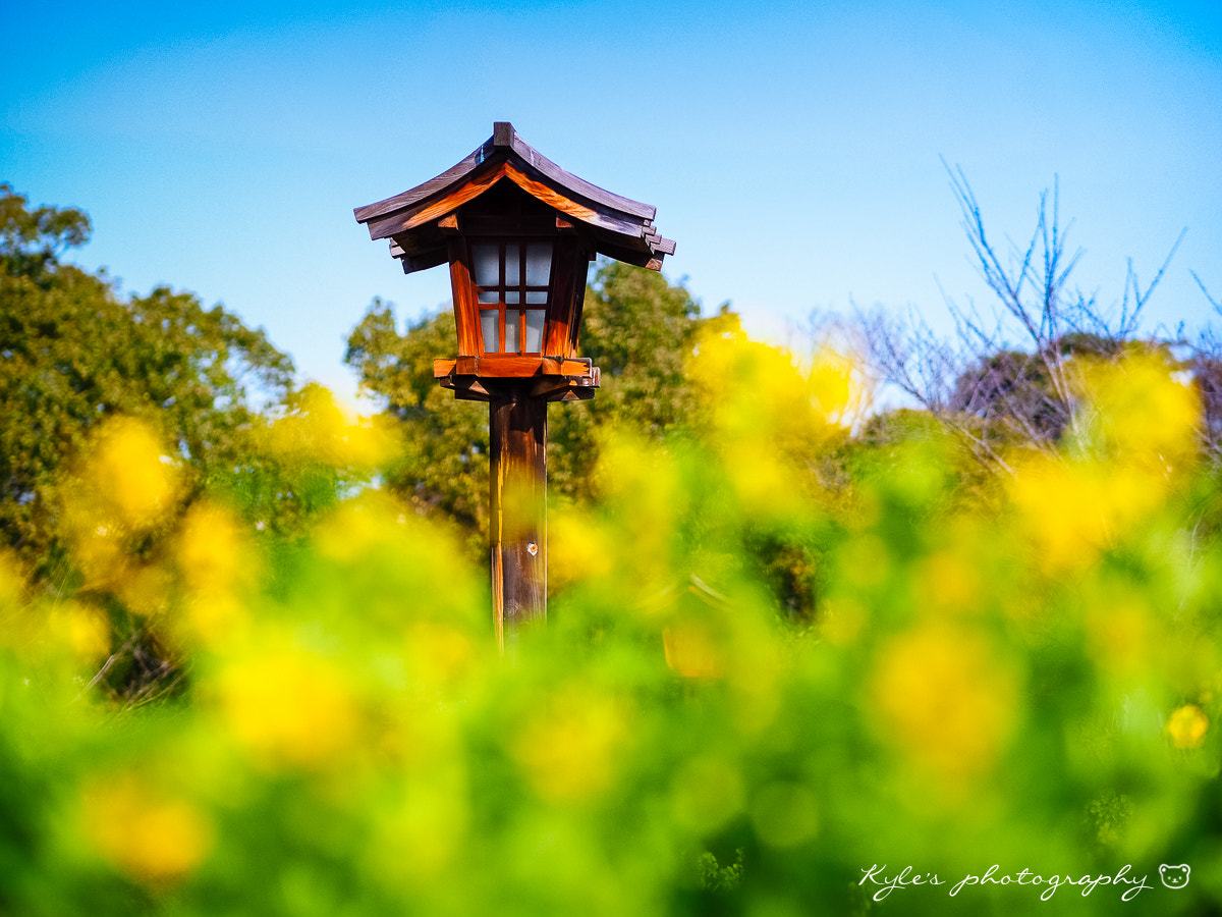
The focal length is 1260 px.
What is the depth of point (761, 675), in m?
1.38
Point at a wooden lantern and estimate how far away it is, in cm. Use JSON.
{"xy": [517, 316], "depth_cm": 312.2}
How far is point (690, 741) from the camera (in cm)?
136.1
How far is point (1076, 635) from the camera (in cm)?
135.8
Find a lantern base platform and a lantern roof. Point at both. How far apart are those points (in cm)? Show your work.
Lantern base platform: at (518, 377), depth ≈ 305.1 cm
Lantern roof: at (536, 179), depth ≈ 298.5 cm
Difference in the image plane ≈ 46.3 cm
Depth difference = 305.1 - 298.5 = 6.6 cm
Straight-line distance = sqrt(difference in the image plane^2 + depth difference^2) = sqrt(46.3^2 + 6.6^2) = 46.8 cm
